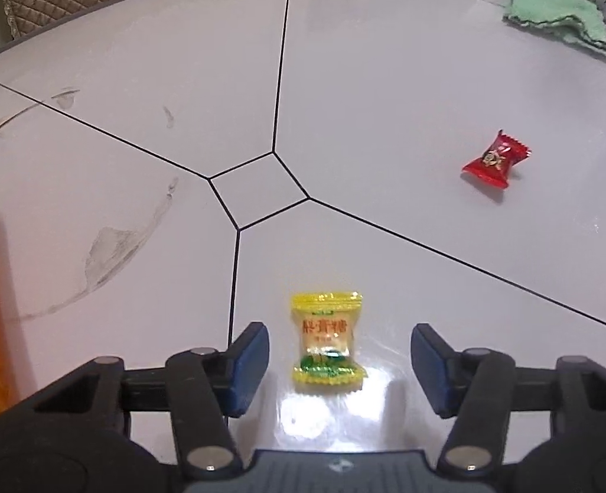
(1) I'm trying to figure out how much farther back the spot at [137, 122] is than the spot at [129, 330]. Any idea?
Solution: Around 8.9 centimeters, I think.
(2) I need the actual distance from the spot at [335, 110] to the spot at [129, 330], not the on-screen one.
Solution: They're about 19.7 centimeters apart.
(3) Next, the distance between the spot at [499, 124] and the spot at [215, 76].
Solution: The distance is about 22.0 centimeters.
